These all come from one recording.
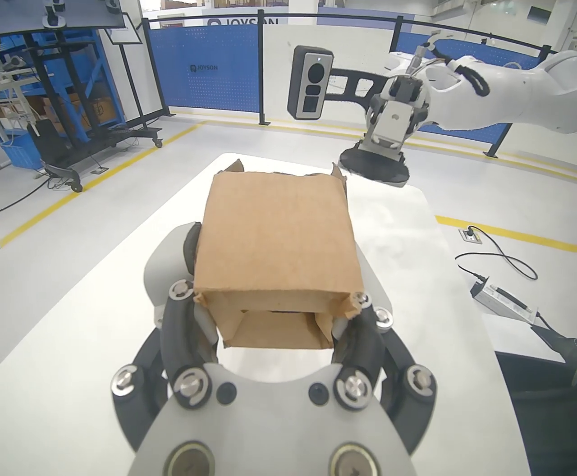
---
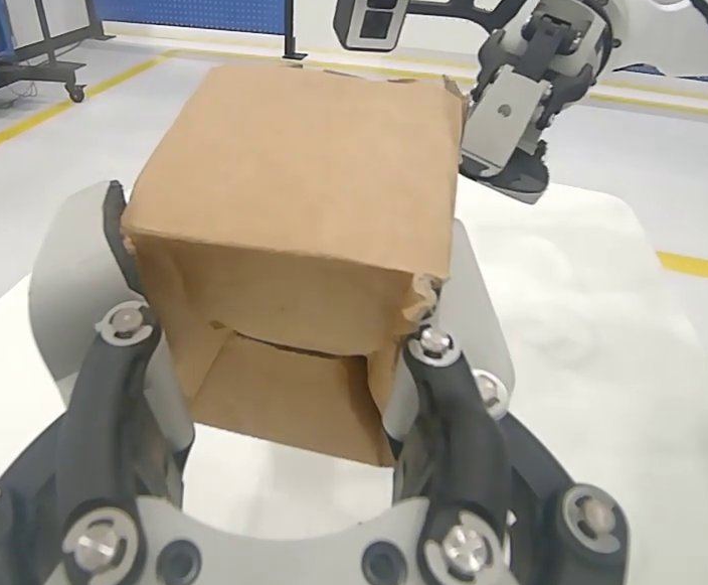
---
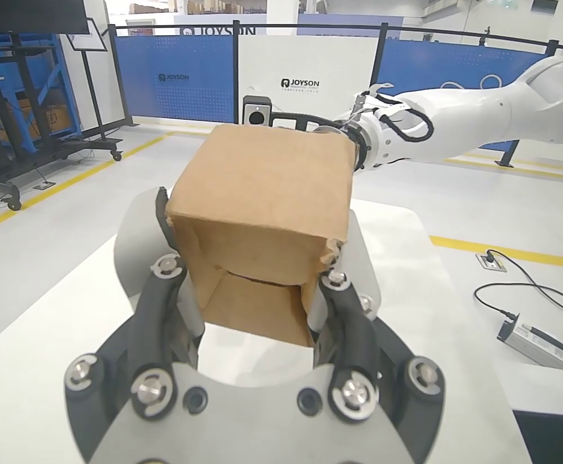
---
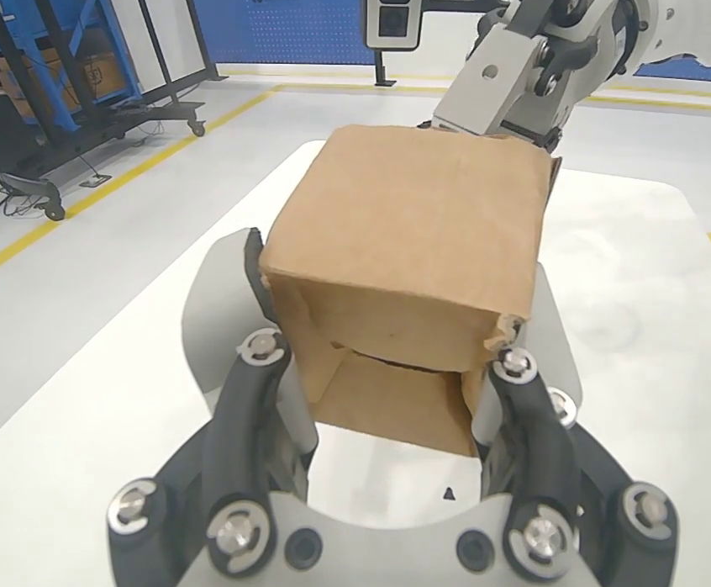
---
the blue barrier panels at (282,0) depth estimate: 2.754 m
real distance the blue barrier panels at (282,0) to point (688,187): 2.841 m
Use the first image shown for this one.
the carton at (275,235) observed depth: 0.098 m
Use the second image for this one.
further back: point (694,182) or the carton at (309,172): point (694,182)
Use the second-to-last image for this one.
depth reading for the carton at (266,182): 0.109 m
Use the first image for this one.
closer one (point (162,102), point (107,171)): point (107,171)
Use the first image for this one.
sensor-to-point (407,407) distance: 0.061 m
